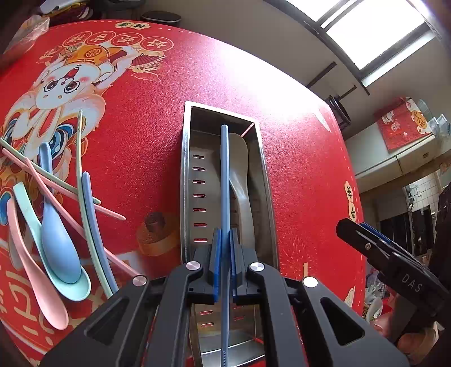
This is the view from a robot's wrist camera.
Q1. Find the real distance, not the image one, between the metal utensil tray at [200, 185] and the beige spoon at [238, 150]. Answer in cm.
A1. It comes to 6.4 centimetres.

